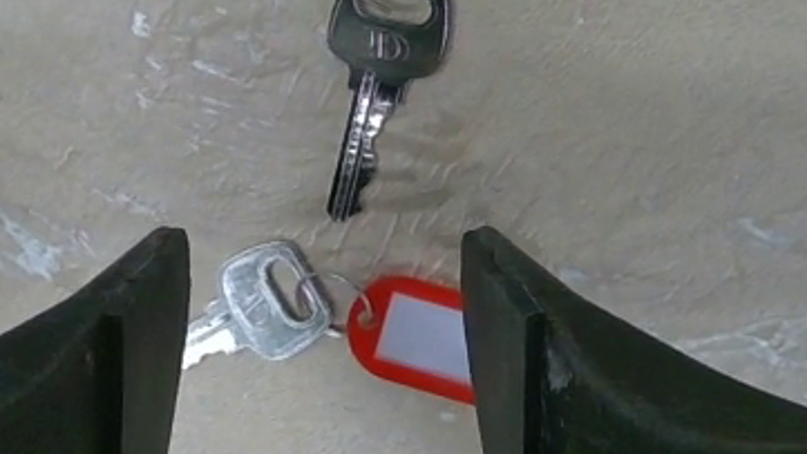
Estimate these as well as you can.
If the arm picks up the silver key located at <271, 300> and sets it down on the red tag located at <419, 338>, is its sideways motion in the image leftward?
A. yes
B. no
-> B.
Along the image's horizontal, which way should someone push the red tag located at <419, 338> to move it toward the silver key located at <271, 300>, right or left?
A. right
B. left
-> B.
